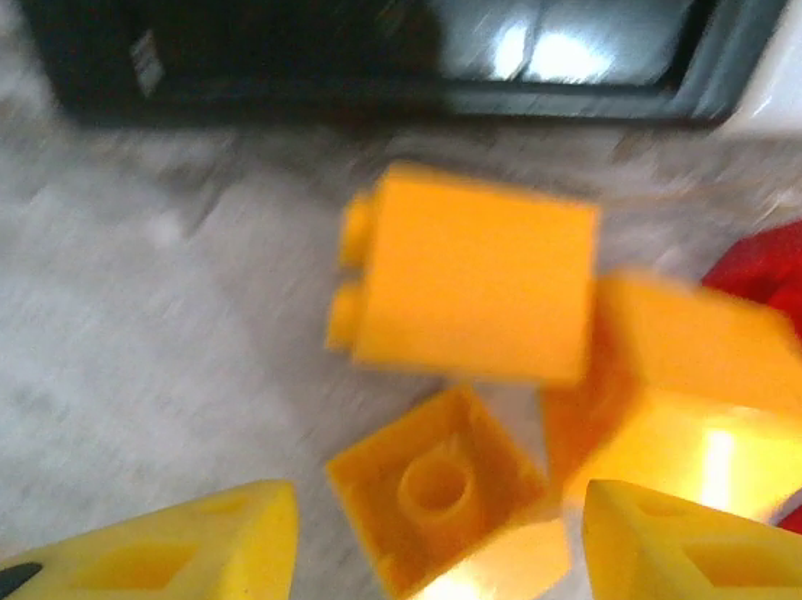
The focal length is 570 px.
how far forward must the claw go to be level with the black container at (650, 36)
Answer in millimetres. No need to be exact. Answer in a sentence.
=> In the pointing direction, the distance still to close between the jaws and the black container at (650, 36) is 41 millimeters.
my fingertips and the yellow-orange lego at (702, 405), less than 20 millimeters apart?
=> no
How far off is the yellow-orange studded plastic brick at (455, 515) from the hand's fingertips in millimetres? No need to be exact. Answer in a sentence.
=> The straight-line distance between the gripper tips and the yellow-orange studded plastic brick at (455, 515) is 3 millimeters.
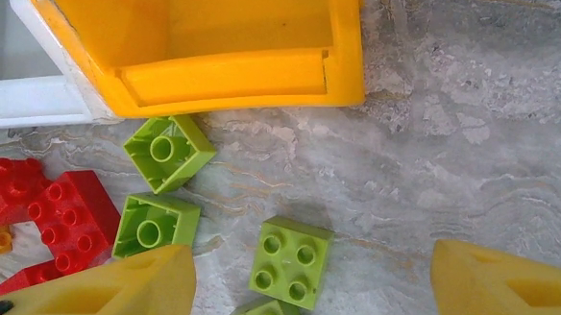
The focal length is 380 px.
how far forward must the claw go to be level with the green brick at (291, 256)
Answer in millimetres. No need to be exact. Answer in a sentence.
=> In the pointing direction, the distance still to close between the jaws and the green brick at (291, 256) is 55 millimeters.
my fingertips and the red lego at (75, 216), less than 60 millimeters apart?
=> no
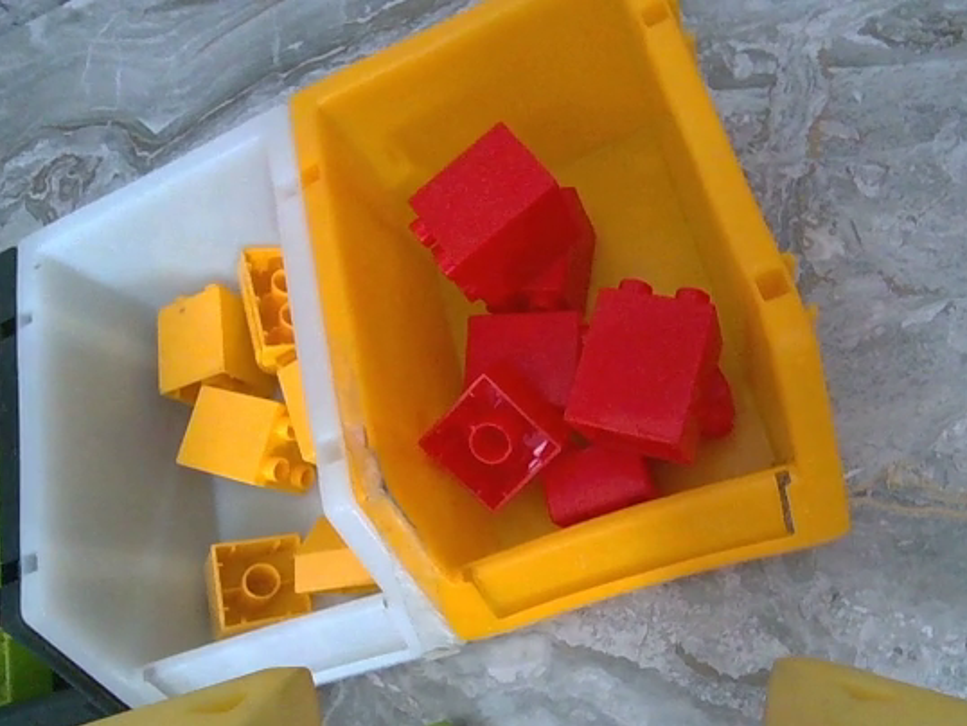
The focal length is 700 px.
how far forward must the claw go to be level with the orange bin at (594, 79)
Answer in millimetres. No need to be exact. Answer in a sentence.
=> In the pointing direction, the distance still to close between the jaws and the orange bin at (594, 79) is 197 millimeters.
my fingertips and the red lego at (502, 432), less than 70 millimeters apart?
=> no
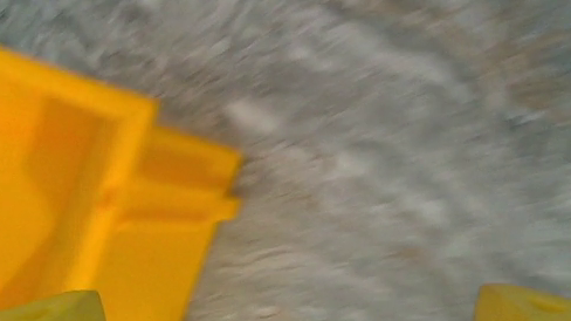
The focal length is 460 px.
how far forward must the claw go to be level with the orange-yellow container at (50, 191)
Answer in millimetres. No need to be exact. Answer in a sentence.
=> In the pointing direction, the distance still to close between the jaws and the orange-yellow container at (50, 191) is 145 millimeters.
